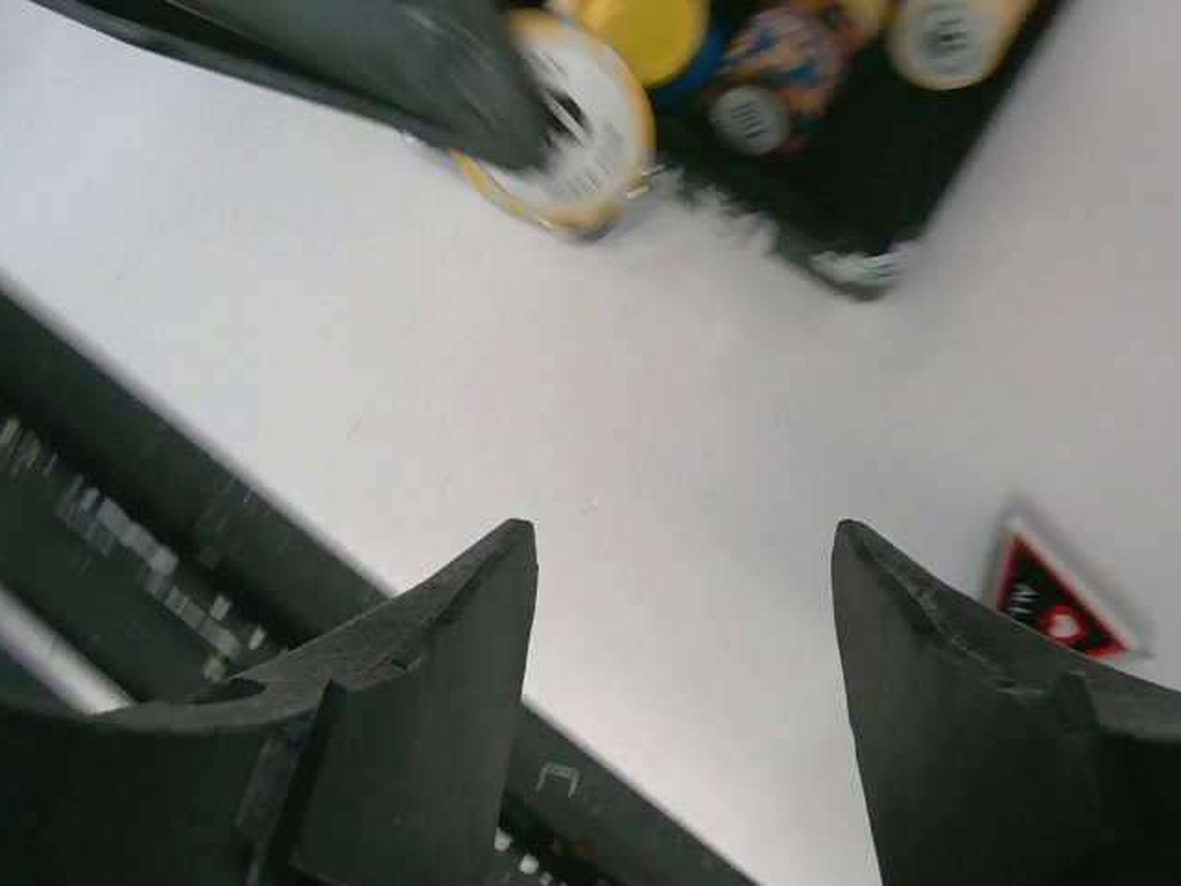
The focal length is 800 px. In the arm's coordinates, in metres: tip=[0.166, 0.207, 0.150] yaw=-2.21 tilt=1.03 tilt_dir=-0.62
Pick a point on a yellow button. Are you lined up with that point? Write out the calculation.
Yellow button: at (650, 41)
Going straight down, the gripper lands at: (700, 544)
Gap right in the image ≈ -0.017 m
Gap up in the image ≈ 0.185 m
Image right, in the arm's axes = (cos(yaw), sin(yaw)) = (cos(-2.21), sin(-2.21)) = (-0.597, -0.803)
Image up, in the arm's axes = (-sin(yaw), cos(yaw)) = (0.803, -0.597)
Move = gap right × image right + gap up × image up = -0.017 × (-0.597, -0.803) + 0.185 × (0.803, -0.597) = (0.159, -0.097) m
Goal = tip + move = (0.166, 0.207) + (0.159, -0.097) = (0.325, 0.110) m
Distance to move = √(0.159² + (-0.097)²) = 0.186 m
Lined up (within 0.02 m)? 0.186 ≥ 0.02, so no
